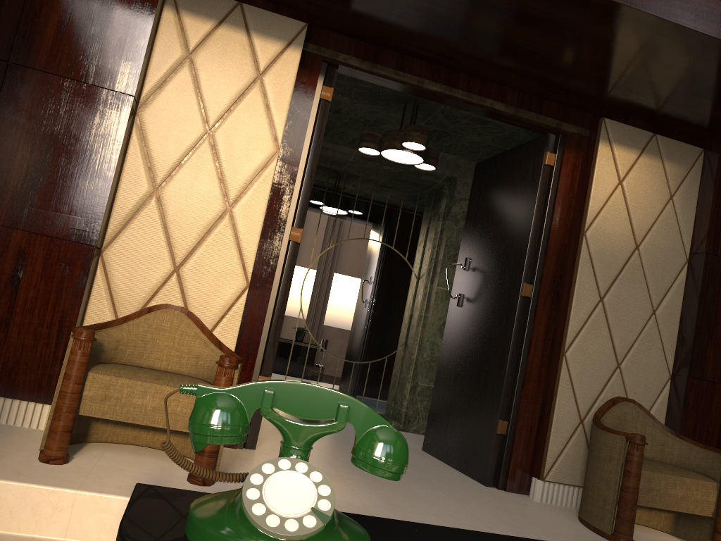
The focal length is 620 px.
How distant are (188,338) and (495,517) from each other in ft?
4.49

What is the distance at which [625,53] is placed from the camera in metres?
2.57

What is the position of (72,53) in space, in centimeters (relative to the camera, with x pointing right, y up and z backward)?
(-111, 84, -241)

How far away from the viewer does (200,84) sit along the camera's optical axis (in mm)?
2604

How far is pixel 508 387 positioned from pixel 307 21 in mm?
1951

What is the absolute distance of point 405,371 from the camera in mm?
4616

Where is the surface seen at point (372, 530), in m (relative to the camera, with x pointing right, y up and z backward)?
(0.01, -0.25, -0.60)

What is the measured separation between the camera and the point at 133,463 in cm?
212

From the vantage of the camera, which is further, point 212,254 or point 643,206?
point 643,206

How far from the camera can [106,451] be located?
7.21 ft

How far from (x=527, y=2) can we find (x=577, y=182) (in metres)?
1.09

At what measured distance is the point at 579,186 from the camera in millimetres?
3138

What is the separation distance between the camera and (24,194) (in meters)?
2.33

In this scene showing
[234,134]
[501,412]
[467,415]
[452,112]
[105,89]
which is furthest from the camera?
[452,112]

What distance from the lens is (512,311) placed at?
312 centimetres

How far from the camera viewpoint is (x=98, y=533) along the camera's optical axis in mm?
1733

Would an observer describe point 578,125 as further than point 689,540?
Yes

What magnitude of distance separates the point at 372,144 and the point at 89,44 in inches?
67.8

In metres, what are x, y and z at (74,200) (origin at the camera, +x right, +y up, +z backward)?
(-1.09, 0.27, -2.37)

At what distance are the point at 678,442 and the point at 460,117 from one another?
7.12 ft

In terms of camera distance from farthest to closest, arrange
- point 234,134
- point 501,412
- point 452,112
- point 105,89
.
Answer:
point 452,112 → point 501,412 → point 234,134 → point 105,89

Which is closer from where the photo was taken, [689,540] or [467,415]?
[689,540]

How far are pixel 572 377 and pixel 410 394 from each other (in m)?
1.72
